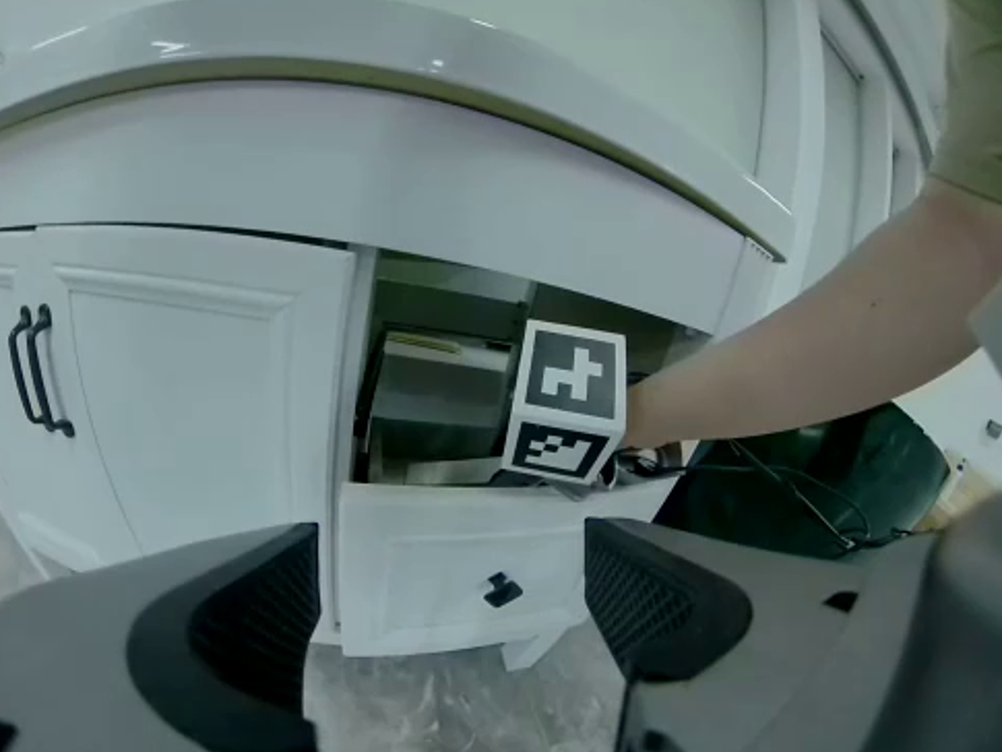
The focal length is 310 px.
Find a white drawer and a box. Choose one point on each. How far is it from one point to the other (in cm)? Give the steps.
White drawer: pixel (420, 552), depth ≈ 20.5 cm
Box: pixel (567, 412), depth ≈ 15.6 cm
Difference across the image ≈ 14.0 cm
Depth difference = 20.5 - 15.6 = 4.9 cm
Straight-line distance = sqrt(difference across the image^2 + depth difference^2) = sqrt(14.0^2 + 4.9^2) = 14.8 cm
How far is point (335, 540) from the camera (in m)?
0.246
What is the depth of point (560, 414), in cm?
15.6
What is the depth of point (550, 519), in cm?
22.5
